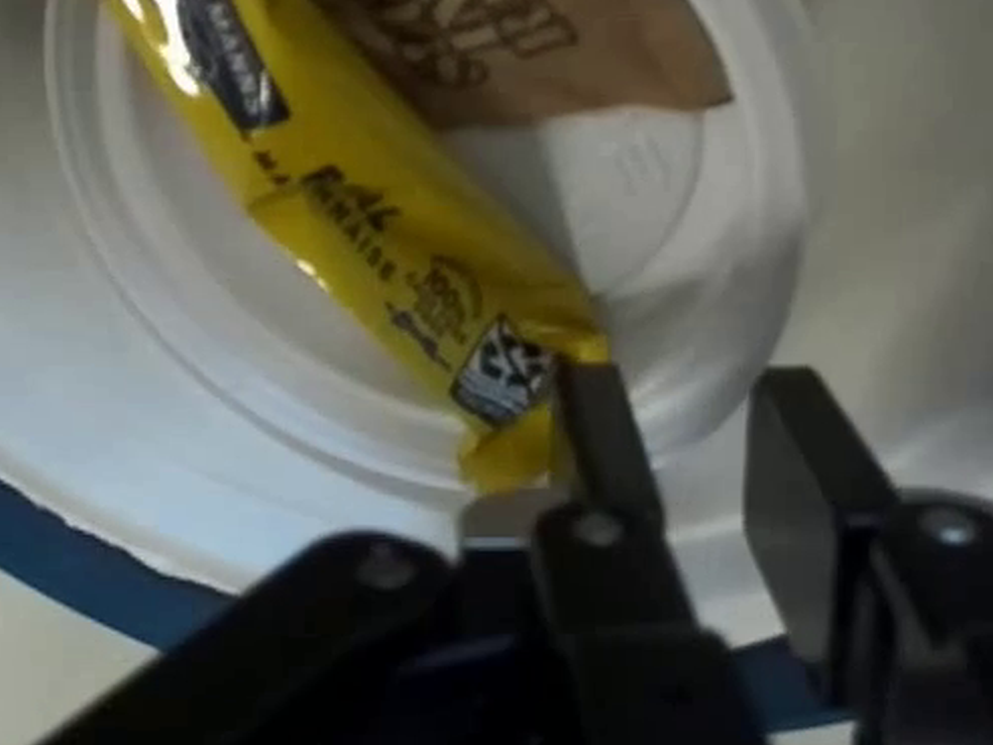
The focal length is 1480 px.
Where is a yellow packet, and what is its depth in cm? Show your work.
Position in the image: (332, 164)
Edges: (230, 191), (374, 73)
Span in pixels = √((374 − 230)² + (191 − 73)²) = 186 px
Physical span ≈ 2.0 cm
Distance from the camera = focal length × physical span / span in pixels = 1480 × 2.0 / 186 = 15.9 cm
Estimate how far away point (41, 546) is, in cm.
19.5
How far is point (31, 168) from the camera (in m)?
0.181
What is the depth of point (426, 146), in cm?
16.2
